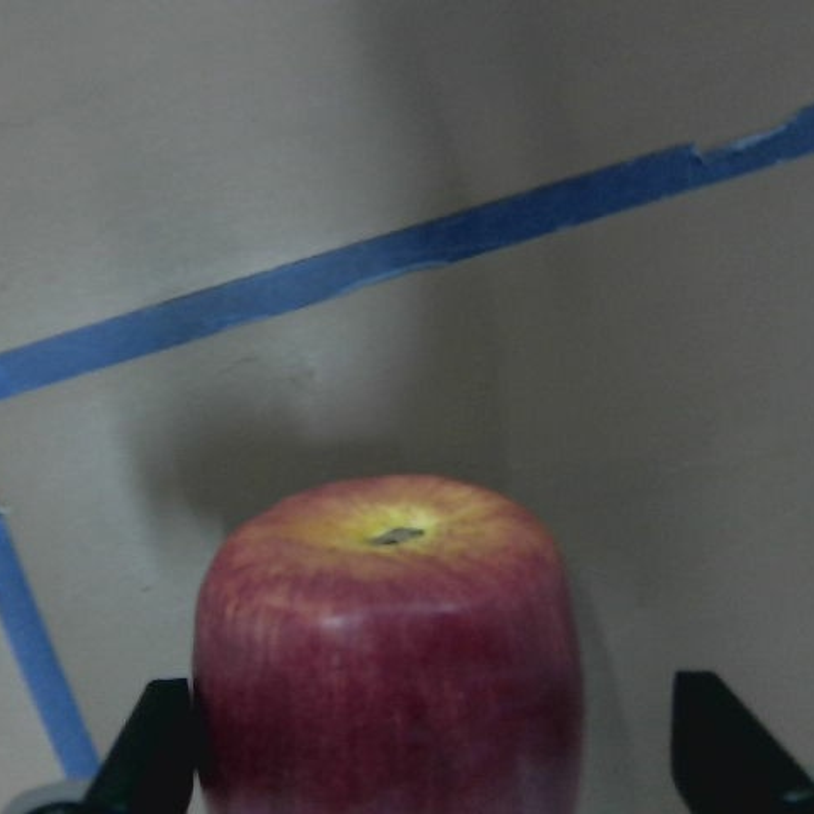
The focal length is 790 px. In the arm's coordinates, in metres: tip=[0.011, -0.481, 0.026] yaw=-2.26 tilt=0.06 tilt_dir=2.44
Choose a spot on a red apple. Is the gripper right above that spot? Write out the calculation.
Red apple: at (387, 645)
Spot straight below the gripper: (428, 692)
Offset right in the image ≈ -0.009 m
Offset up in the image ≈ 0.025 m
Image right, in the arm's axes = (cos(yaw), sin(yaw)) = (cos(-2.26), sin(-2.26)) = (-0.636, -0.772)
Image up, in the arm's axes = (-sin(yaw), cos(yaw)) = (0.772, -0.636)
Move = offset right · image right + offset up · image up = -0.009 · (-0.636, -0.772) + 0.025 · (0.772, -0.636) = (0.025, -0.009) m
Target = tip + move = (0.011, -0.481) + (0.025, -0.009) = (0.036, -0.490) m
Distance to move = √(0.025² + (-0.009)²) = 0.027 m
Lined up (within 0.02 m)? 0.027 ≥ 0.02, so no
